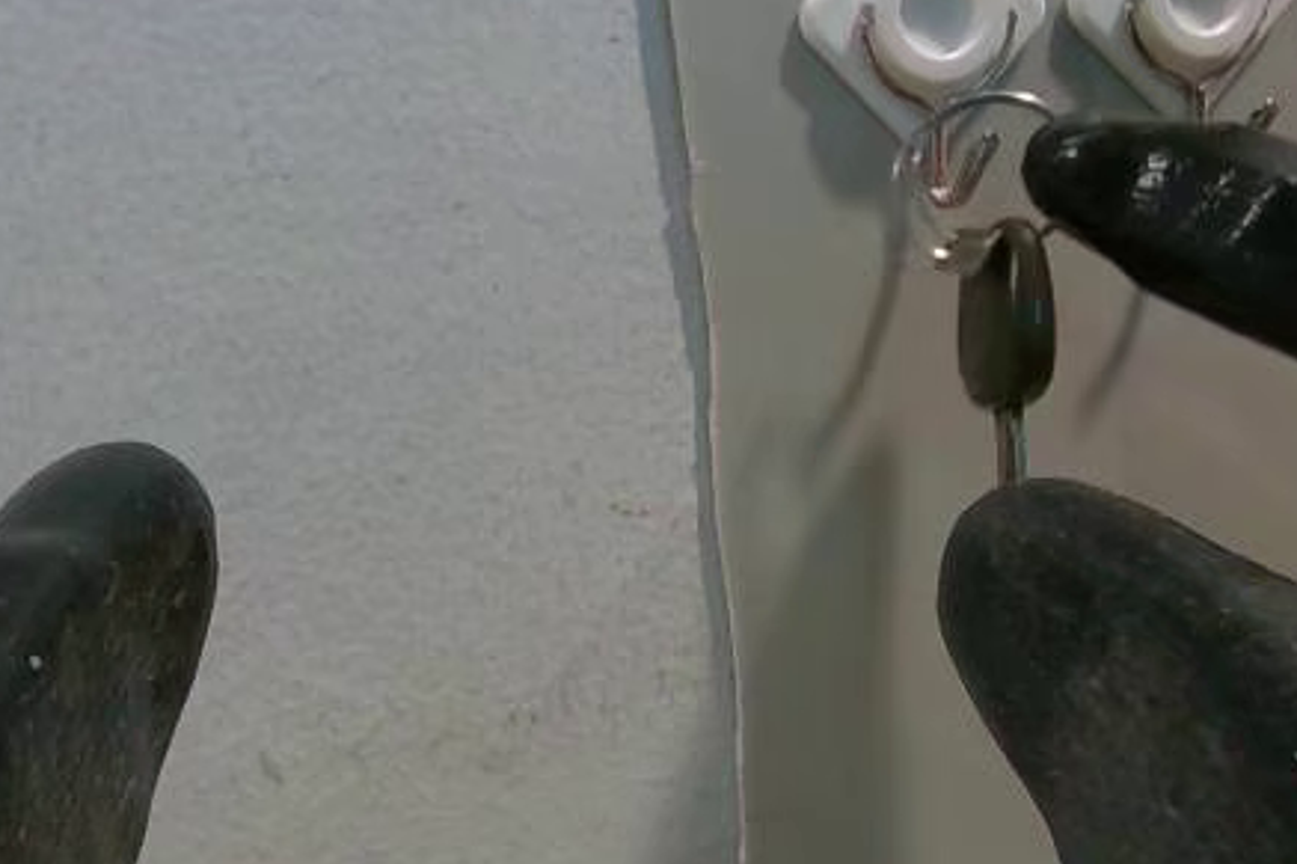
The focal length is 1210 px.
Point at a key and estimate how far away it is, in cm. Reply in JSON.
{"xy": [1007, 316], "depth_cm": 24.0}
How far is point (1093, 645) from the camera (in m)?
0.082
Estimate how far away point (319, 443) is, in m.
0.250
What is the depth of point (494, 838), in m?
0.271
